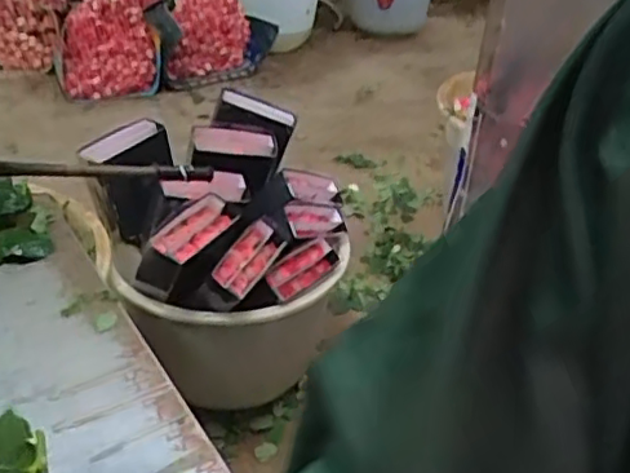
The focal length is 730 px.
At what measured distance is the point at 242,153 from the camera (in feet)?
5.558

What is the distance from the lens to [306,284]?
165.3cm

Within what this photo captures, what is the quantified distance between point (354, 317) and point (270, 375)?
0.379 metres

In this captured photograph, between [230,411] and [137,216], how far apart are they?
49.3 cm

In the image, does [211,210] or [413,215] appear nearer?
[211,210]

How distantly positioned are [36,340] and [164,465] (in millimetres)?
240

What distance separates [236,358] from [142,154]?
52.8 centimetres

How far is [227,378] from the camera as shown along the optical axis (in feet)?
5.605

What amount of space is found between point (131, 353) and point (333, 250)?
34.04 inches

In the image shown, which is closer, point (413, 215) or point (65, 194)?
point (65, 194)

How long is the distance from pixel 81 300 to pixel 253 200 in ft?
2.443

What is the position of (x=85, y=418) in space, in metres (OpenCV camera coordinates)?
(-0.233, 0.185, 0.750)

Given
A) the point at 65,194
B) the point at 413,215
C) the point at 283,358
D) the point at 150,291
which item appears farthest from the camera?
the point at 413,215

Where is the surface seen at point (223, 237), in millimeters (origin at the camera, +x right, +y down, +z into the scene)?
(-186, 1, 1502)

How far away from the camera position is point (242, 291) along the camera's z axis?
58.83 inches

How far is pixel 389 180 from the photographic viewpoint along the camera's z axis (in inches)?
112.00

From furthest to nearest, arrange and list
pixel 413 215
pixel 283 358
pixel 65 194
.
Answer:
pixel 413 215, pixel 283 358, pixel 65 194

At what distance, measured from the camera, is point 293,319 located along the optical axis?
1894 millimetres

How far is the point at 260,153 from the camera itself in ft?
5.717

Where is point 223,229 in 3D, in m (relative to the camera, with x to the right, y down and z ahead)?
(-0.187, -0.015, 1.507)

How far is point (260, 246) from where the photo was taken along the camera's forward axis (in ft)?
5.148

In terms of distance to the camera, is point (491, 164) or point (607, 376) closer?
point (607, 376)

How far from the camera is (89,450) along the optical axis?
0.715 m
